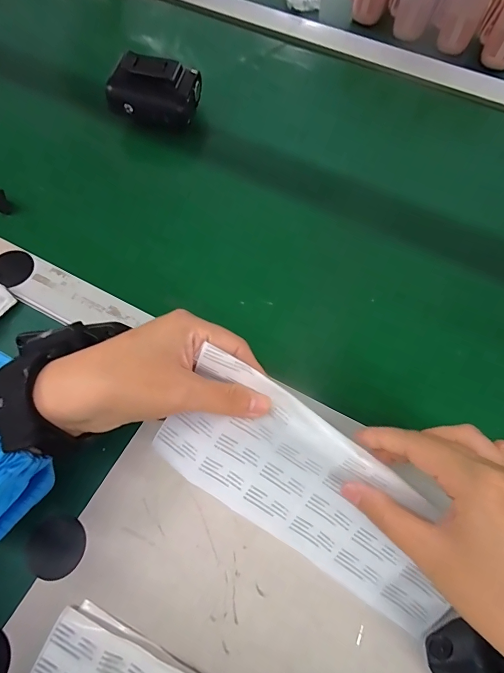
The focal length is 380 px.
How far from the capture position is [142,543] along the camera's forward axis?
0.255m

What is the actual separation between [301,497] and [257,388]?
75mm

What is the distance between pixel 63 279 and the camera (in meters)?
0.335

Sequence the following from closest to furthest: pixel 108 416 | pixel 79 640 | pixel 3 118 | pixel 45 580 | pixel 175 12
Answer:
pixel 108 416 < pixel 79 640 < pixel 45 580 < pixel 175 12 < pixel 3 118

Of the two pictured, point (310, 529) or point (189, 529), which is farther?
point (189, 529)

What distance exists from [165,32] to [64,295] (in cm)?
50.8

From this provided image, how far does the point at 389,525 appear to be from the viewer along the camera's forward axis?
19.0 centimetres

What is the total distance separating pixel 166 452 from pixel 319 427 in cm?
9.6

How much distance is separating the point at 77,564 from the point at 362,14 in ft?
2.169

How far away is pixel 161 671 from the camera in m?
0.217

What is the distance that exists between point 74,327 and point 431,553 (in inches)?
8.78

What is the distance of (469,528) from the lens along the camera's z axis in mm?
167

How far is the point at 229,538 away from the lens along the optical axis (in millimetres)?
255

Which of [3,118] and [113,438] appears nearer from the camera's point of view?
[113,438]

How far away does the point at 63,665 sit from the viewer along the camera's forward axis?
22.0cm

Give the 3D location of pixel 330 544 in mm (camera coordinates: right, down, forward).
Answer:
(47, 124, 229)

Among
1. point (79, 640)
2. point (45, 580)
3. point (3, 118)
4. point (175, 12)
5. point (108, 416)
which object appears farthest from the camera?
point (3, 118)

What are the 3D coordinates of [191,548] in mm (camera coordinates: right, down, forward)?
(-40, 140, 253)

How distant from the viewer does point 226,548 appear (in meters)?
0.253

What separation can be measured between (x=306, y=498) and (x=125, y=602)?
0.135 meters

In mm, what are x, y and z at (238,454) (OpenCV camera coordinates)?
(-8, 71, 231)

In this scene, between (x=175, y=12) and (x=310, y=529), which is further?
(x=175, y=12)

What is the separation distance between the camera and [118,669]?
22.0 cm
